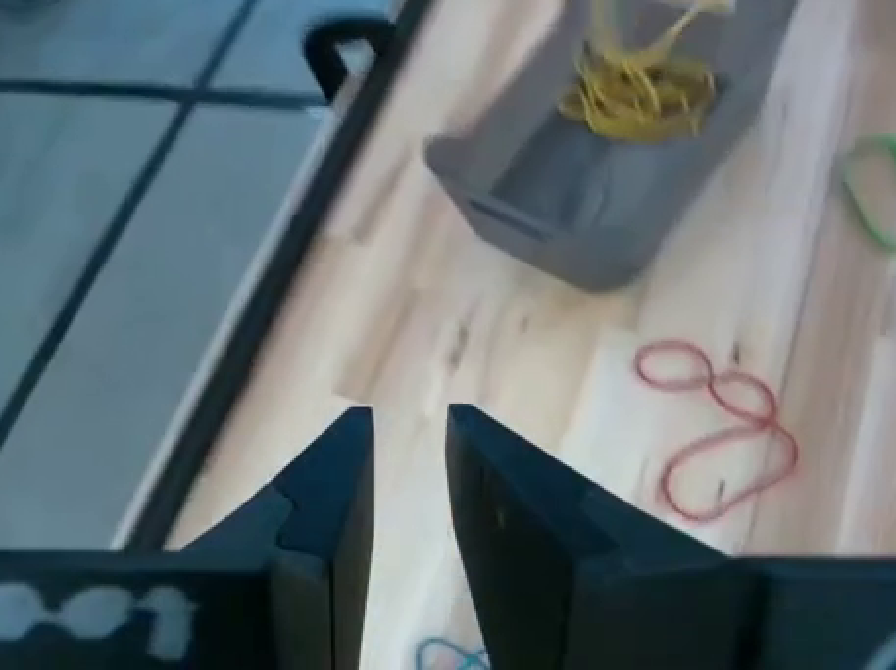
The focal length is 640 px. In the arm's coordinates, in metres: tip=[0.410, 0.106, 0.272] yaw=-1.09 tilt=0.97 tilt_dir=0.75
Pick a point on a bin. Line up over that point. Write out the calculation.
Bin: at (610, 181)
Spot straight below the gripper: (574, 627)
Offset right in the image ~ 0.073 m
Offset up in the image ~ 0.265 m
Image right, in the arm's axes = (cos(yaw), sin(yaw)) = (cos(-1.09), sin(-1.09)) = (0.462, -0.887)
Image up, in the arm's axes = (-sin(yaw), cos(yaw)) = (0.887, 0.462)
Move = offset right * image right + offset up * image up = 0.073 * (0.462, -0.887) + 0.265 * (0.887, 0.462) = (0.269, 0.058) m
Goal = tip + move = (0.410, 0.106) + (0.269, 0.058) = (0.679, 0.164) m
Length of the move = sqrt(0.269**2 + 0.058**2) = 0.275 m
Lined up already (within 0.02 m)? 0.275 >= 0.02, so no
